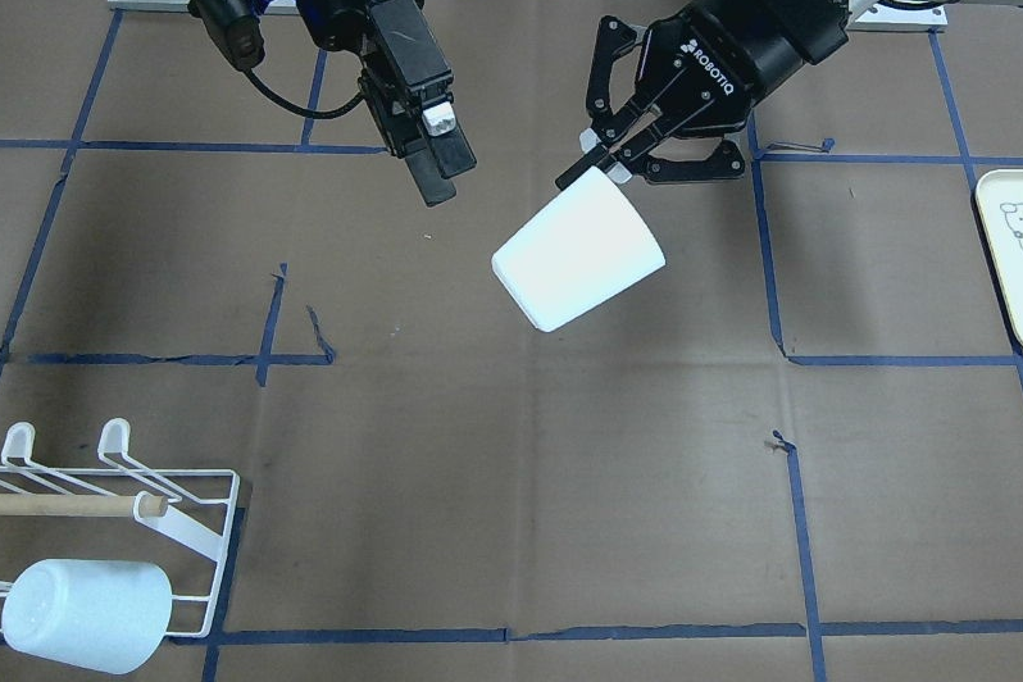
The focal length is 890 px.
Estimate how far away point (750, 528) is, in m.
0.786
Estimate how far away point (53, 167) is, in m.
0.938
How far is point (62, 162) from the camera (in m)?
0.941
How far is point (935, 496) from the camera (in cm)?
80.8
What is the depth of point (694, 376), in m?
0.856
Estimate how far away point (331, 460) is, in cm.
79.8
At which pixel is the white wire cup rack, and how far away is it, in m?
(3, 523), 0.754 m
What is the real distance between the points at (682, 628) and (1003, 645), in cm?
27.0
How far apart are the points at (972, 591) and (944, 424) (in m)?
0.146
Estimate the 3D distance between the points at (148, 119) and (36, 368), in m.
0.285
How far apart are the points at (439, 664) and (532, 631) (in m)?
0.078
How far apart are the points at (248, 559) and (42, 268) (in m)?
0.368
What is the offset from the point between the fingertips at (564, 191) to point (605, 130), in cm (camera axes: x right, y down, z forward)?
2.5, -3.6, -1.0
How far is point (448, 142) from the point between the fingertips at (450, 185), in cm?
5.8
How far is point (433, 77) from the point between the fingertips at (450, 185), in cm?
8.8
